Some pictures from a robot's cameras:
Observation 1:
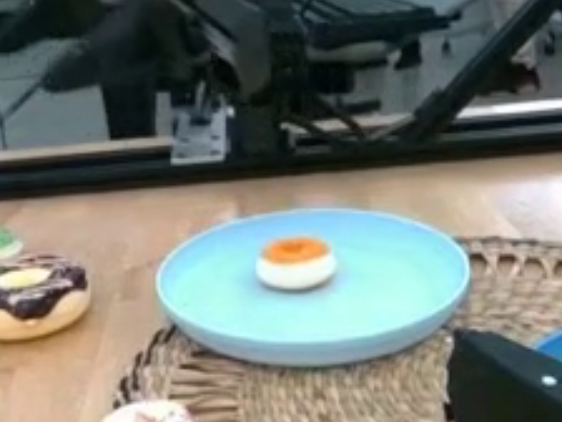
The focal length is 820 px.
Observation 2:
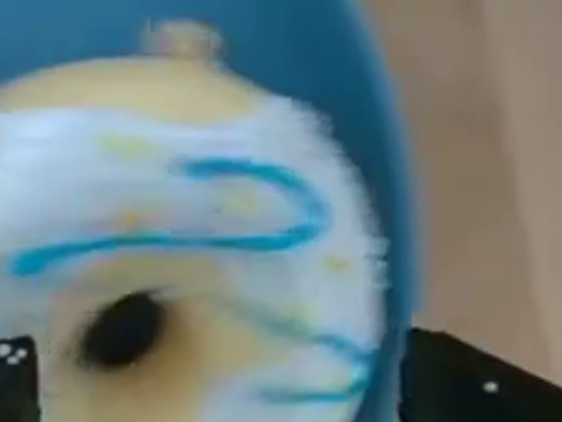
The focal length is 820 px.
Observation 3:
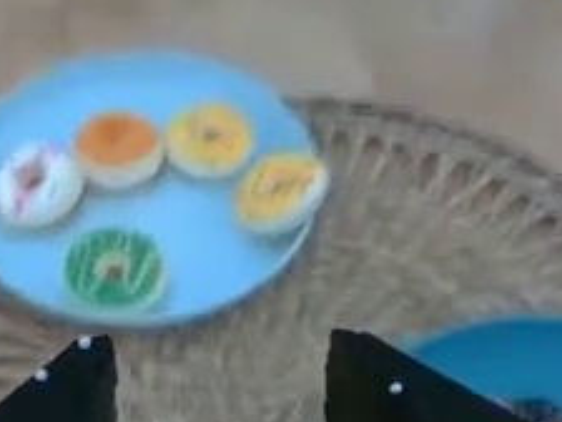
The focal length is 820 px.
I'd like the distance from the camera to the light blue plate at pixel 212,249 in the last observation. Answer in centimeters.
39.9
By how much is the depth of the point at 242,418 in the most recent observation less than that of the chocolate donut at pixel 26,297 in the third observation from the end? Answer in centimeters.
14.0
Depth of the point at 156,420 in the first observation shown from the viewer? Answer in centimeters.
36.8
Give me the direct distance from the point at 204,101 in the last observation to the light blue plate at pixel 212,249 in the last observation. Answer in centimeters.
9.2
